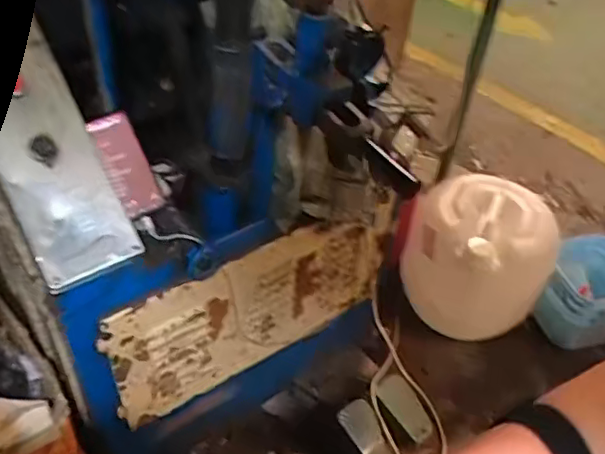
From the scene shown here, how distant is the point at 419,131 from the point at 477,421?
73.2 centimetres

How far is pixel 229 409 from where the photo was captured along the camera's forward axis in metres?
1.286

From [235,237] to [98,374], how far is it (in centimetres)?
29.0

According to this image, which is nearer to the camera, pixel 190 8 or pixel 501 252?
pixel 190 8

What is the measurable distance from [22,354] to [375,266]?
0.657 meters

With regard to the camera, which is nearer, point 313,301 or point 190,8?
point 190,8

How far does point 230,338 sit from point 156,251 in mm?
269

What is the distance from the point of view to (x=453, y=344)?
1511 mm

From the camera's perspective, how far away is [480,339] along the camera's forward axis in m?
1.524

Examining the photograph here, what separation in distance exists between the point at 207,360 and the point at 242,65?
510 mm

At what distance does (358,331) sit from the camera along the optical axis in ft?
4.556

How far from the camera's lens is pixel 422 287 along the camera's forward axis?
150.4 centimetres

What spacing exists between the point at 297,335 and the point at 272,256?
25.1 centimetres

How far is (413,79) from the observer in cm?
213.9

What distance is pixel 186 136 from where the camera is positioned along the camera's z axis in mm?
1107

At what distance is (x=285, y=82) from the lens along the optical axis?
0.685 m

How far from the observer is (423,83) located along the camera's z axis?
2170mm

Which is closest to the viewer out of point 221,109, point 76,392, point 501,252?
point 221,109

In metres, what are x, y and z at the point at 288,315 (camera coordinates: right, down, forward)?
(-0.026, 0.162, 1.110)

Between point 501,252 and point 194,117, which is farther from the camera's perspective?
point 501,252

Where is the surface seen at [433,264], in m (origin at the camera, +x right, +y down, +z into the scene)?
(0.305, 0.087, 1.412)

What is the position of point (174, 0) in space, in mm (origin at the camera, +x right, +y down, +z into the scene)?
(-196, -346, 928)

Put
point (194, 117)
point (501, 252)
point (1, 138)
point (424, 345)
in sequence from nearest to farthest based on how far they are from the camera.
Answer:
point (1, 138)
point (194, 117)
point (501, 252)
point (424, 345)
